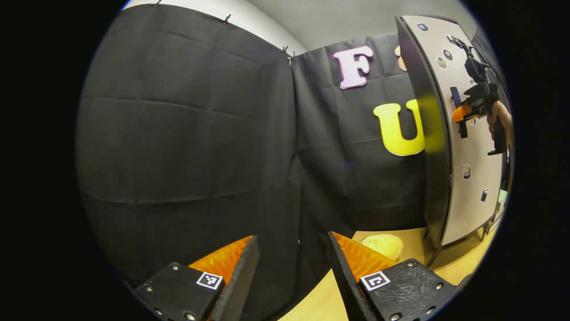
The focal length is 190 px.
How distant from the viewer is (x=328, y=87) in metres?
0.993

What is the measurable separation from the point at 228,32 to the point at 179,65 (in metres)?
0.509

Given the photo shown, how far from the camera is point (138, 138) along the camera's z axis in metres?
0.513

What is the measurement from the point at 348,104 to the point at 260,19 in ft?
5.994

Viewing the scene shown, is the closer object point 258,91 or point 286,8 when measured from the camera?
point 258,91

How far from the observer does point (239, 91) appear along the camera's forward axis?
91.3cm

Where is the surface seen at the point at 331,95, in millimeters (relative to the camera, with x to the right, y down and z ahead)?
(269, -423, 976)

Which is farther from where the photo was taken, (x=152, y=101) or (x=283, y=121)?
(x=283, y=121)

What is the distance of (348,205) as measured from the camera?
2.971ft

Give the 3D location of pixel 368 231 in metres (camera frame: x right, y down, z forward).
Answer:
(0.448, 0.451, 0.860)

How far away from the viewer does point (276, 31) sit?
1.864 metres

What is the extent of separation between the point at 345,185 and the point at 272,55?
1.171 meters

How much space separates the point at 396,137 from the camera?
2.500ft

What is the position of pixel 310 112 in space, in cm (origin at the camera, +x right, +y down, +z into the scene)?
(15.3, -32.4, 105.4)

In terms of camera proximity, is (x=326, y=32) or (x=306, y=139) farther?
(x=326, y=32)

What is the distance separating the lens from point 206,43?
749 millimetres

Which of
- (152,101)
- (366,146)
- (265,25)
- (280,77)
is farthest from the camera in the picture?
(265,25)

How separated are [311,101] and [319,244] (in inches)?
39.48

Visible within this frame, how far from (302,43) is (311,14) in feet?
2.646

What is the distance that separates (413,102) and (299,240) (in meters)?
1.116

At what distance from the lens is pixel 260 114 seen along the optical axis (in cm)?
101.4

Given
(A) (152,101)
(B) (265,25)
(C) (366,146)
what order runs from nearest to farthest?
(A) (152,101), (C) (366,146), (B) (265,25)

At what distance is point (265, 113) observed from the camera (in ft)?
3.431
